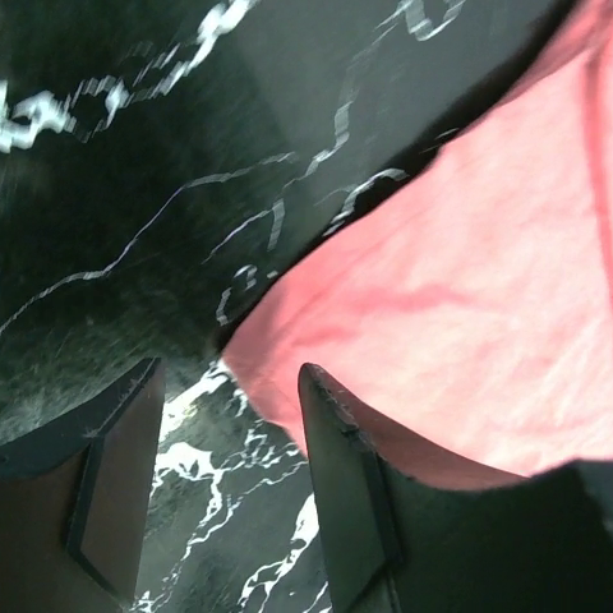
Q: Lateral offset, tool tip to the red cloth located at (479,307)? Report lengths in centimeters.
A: 11.6 to the right
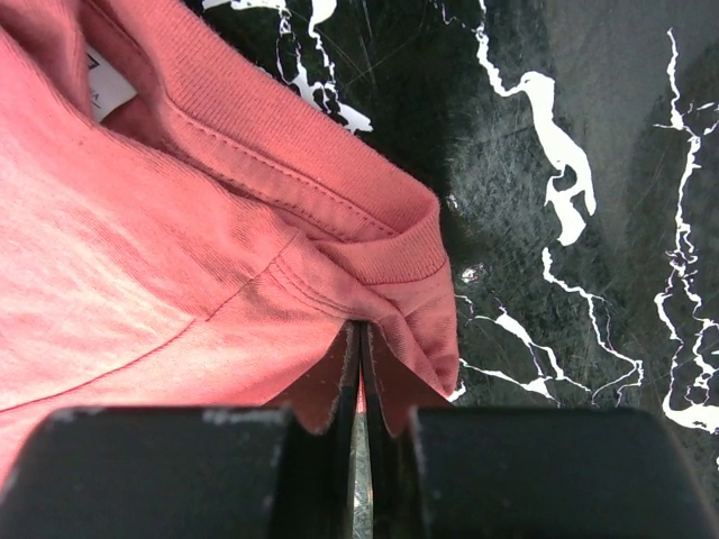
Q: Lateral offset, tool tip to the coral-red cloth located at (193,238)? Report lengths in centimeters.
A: 4.5 to the left
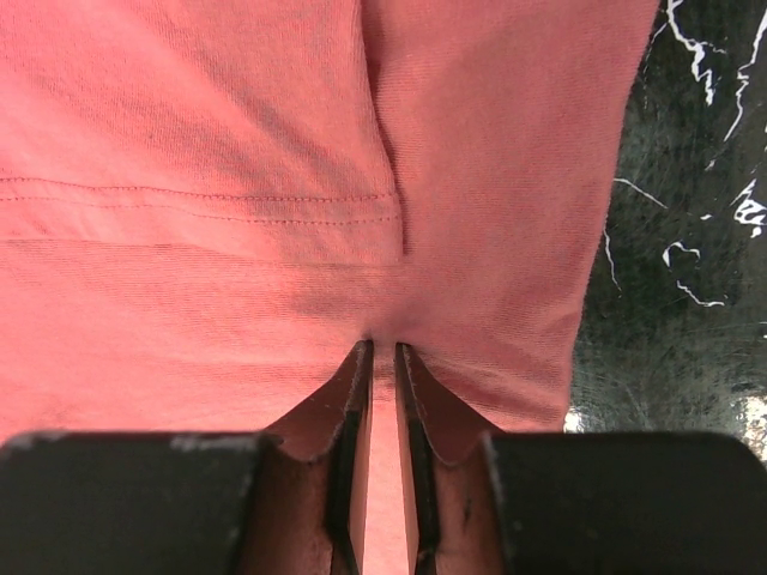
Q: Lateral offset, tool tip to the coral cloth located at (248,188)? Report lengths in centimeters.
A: 3.7 to the left
